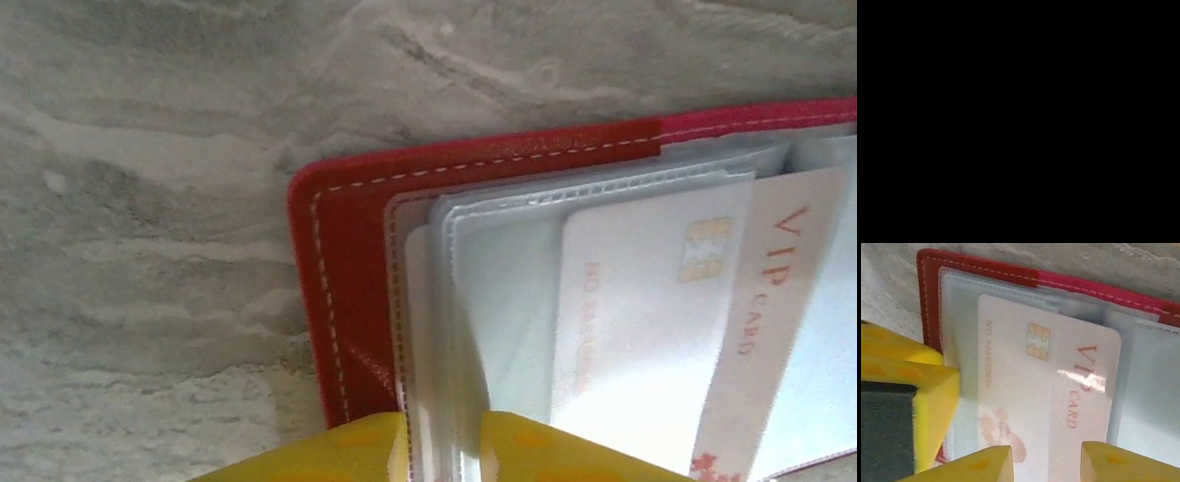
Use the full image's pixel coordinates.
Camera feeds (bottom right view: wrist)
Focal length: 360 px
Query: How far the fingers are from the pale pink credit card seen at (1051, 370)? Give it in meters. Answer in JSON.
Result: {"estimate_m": 0.035}
